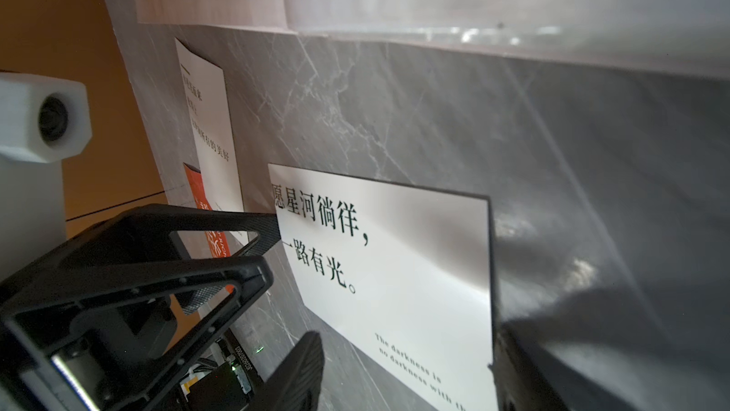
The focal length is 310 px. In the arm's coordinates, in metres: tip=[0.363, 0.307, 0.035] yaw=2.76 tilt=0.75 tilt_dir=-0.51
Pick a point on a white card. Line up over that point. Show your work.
White card: pixel (407, 300)
Where the gripper would land: (447, 308)
Error right in the picture ≈ -0.020 m
Error up in the picture ≈ -0.009 m, ignoring height (the point only appears above the landing spot because of the viewpoint)
Picture right, in the arm's axes = (cos(yaw), sin(yaw)) = (cos(2.76), sin(2.76)) = (-0.928, 0.372)
Picture up, in the arm's axes = (-sin(yaw), cos(yaw)) = (-0.372, -0.928)
Move = error right · picture right + error up · picture up = -0.020 · (-0.928, 0.372) + (-0.009) · (-0.372, -0.928) = (0.022, 0.001) m
Target = tip + move = (0.363, 0.307) + (0.022, 0.001) = (0.385, 0.308) m
Length of the move = √(0.022² + 0.001²) = 0.022 m
Already lined up (within 0.02 m)? 0.022 ≥ 0.02, so no
